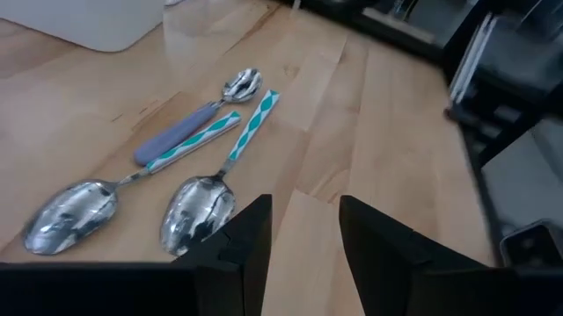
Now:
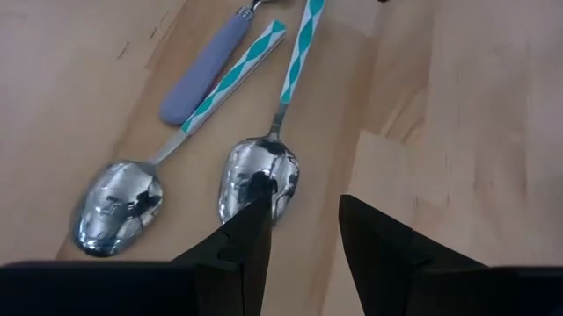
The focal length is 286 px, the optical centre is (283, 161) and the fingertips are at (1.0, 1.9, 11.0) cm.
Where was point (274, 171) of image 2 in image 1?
[216, 207]
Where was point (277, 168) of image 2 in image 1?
[219, 204]
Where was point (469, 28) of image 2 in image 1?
[384, 136]
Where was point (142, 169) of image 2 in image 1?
[105, 188]
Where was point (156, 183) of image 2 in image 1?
[114, 200]
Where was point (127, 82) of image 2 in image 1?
[114, 135]
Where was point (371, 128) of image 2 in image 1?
[302, 189]
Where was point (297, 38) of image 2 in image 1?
[249, 122]
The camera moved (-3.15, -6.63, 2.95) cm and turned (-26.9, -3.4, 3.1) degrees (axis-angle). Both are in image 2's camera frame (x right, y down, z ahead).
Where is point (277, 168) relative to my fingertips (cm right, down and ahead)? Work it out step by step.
In image 1: (219, 204)
Lens distortion: small
Without the rotation = (219, 204) rotated by (26.9, 3.4, -3.1) degrees = (233, 70)
Parallax in y = 70 − 168 = -98 px
Pixels from centre = 70 − 161 = -91 px
Depth = (focal length × move down − pixels from centre × move ahead) ÷ parallax = (286 × (-6.63) − (-91) × 2.95) ÷ (-98) = (-1896.18 − (-268.45)) ÷ (-98) = -1627.73 ÷ (-98) = 16.6 cm
Right of the camera = (x − centre x) × depth ÷ focal length = (277 − 283) × 16.6 ÷ 286 = -0.3 cm
Down from the camera = (y − centre y) × depth ÷ focal length = (168 − 161) × 16.6 ÷ 286 = 0.4 cm
Offset = (right, down, depth) − fingertips = (-0.3, 0.4, 16.6) − (1.0, 1.9, 11.0) = (-1.3, -1.5, 5.6) cm
Between the fingers? no
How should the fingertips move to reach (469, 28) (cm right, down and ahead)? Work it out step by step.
In image 1: (384, 136)
Lens distortion: small
Without the rotation = (384, 136) rotated by (26.9, 3.4, -3.1) degrees = (418, -28)
Parallax in y = -28 − 28 = -56 px
Pixels from centre = -28 − 161 = -189 px
Depth = (focal length × move down − pixels from centre × move ahead) ÷ parallax = (286 × (-6.63) − (-189) × 2.95) ÷ (-56) = (-1896.18 − (-557.55)) ÷ (-56) = -1338.63 ÷ (-56) = 23.9 cm
Right of the camera ≈ 15.8 cm
Down from the camera ≈ -11.3 cm
Offset = (right, down, depth) − fingertips = (15.8, -11.3, 23.9) − (1.0, 1.9, 11.0) = (14.8, -13.2, 12.9) cm
Between the fingers? no
